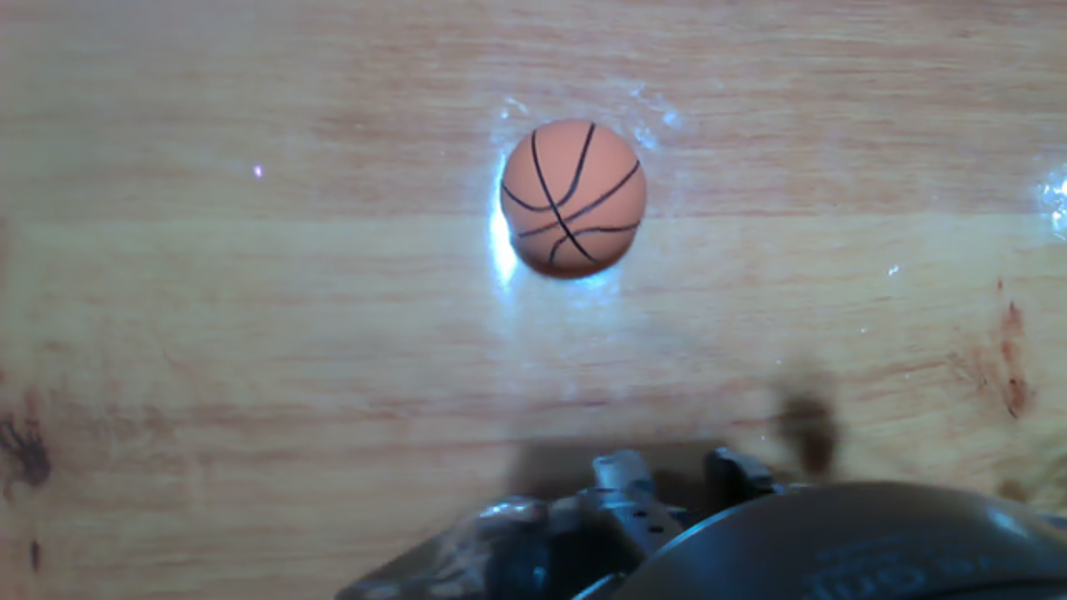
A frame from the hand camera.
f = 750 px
How much jaw opening does the basketball located at x=572, y=185 require (inches)?
Answer:
2.3 in.
